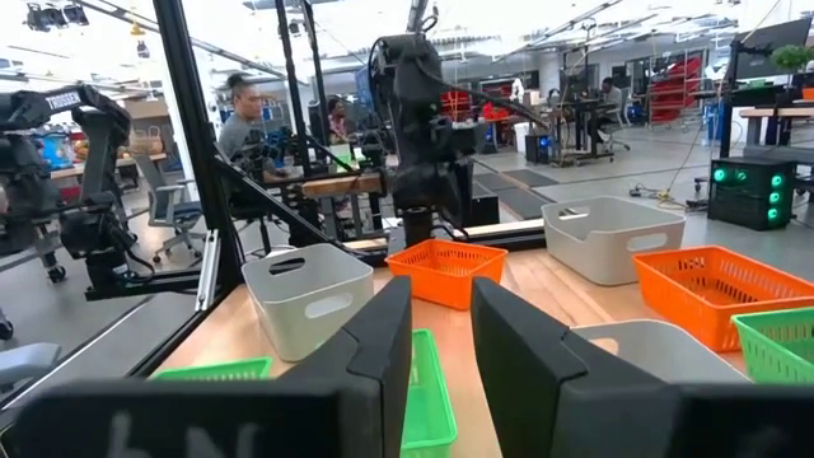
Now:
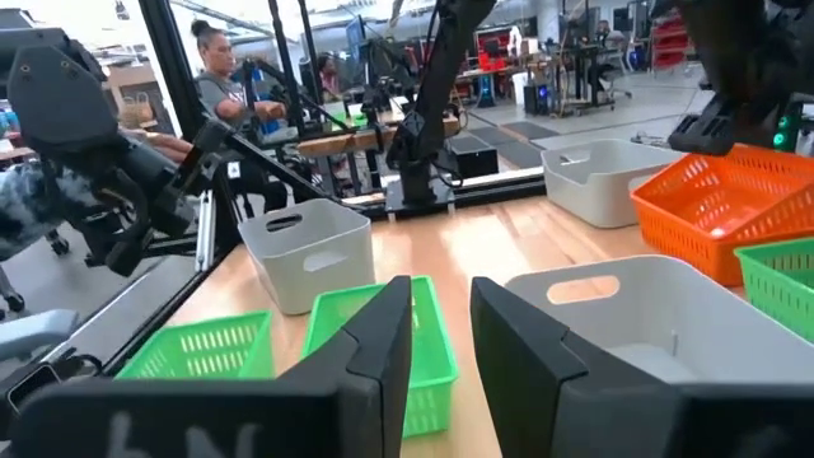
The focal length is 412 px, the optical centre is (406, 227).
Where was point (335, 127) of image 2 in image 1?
[340, 169]
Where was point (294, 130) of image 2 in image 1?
[299, 169]
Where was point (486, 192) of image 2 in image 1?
[487, 243]
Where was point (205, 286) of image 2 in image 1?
[203, 327]
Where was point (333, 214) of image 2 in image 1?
[336, 260]
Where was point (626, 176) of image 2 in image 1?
[625, 235]
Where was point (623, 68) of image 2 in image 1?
[621, 122]
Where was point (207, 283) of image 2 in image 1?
[206, 323]
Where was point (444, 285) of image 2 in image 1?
[444, 339]
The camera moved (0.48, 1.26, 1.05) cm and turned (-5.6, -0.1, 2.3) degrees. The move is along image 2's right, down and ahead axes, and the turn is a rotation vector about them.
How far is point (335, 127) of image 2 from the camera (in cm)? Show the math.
Same point in image 1: (340, 169)
Lens distortion: small
With the camera's turn undone = (340, 169) rotated by (5.6, 0.1, -2.3) degrees = (336, 130)
Disparity in y = 130 - 127 = 3 px, too small to triangulate
Depth ≈ 214.6 cm
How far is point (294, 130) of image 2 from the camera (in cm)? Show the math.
Same point in image 1: (299, 169)
Lens distortion: small
With the camera's turn undone = (299, 169) rotated by (5.6, 0.1, -2.3) degrees = (295, 132)
Disparity in y = 132 - 130 = 2 px, too small to triangulate
Depth ≈ 215.0 cm
